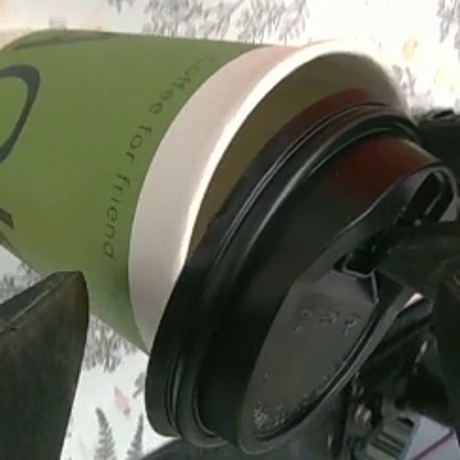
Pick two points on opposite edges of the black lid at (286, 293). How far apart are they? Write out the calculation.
True size ≈ 8.3 cm
Edges: (187, 440), (406, 117)
Size in pixels = √((406 - 187)² + (440 - 117)²) = 390 px
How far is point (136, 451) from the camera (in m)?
0.318
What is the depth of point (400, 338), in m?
0.507
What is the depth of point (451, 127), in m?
0.192
